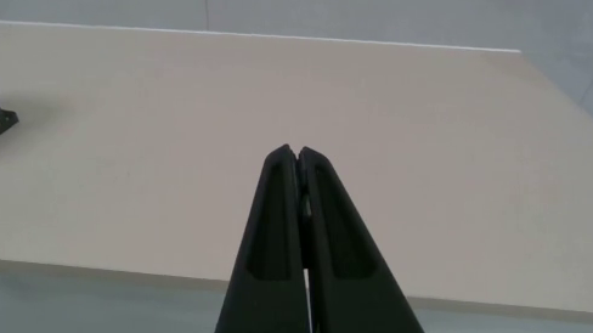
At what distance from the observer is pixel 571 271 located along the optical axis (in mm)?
373

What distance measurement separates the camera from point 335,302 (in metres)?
0.07

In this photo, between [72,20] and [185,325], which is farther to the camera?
[72,20]

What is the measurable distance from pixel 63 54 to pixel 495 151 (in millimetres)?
680

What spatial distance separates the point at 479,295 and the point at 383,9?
579mm

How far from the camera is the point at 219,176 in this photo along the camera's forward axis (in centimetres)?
43.1

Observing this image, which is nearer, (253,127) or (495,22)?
(253,127)

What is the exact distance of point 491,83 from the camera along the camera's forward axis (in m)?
0.62

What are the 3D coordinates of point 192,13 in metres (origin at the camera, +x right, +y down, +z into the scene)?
(-0.209, -0.305, 0.774)

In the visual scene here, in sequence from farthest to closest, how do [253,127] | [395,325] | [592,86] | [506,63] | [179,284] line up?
[592,86] > [506,63] > [253,127] > [179,284] > [395,325]

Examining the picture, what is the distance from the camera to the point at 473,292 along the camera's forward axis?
0.35 m

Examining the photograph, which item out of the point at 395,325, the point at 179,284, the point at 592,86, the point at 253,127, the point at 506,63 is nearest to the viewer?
the point at 395,325

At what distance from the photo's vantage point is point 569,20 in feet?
2.50

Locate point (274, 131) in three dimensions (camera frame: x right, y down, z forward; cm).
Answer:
(-3.0, -4.3, 49.8)

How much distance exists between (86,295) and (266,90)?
352 mm

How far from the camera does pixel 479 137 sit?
0.51 meters

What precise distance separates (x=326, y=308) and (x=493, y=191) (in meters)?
0.43

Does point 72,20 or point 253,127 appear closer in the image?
point 253,127

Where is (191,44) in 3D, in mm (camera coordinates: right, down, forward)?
(-186, -214, 681)

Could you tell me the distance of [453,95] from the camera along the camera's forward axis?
0.59 metres

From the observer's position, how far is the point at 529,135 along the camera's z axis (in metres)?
0.53

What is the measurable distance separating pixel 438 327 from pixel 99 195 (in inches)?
14.13

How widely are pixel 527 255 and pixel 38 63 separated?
0.73 meters
